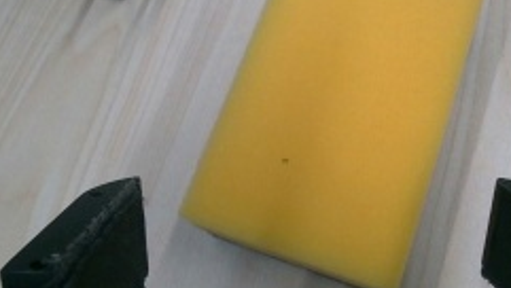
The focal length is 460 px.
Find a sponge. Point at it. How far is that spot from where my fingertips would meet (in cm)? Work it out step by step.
Where the fingertips would meet: at (315, 206), depth ≈ 11.4 cm
Sponge: at (346, 102), depth ≈ 14.5 cm
Forward = object depth - fingertip depth = 14.5 - 11.4 = 3.1 cm
Right of the fingertips ≈ 1.3 cm
Down from the fingertips ≈ -3.1 cm
Total distance = √(forward² + right² + down²) = √(3.1² + 1.3² + (-3.1)²) = 4.6 cm
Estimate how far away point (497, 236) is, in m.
0.09
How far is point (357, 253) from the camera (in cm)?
13.2
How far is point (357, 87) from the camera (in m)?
0.14
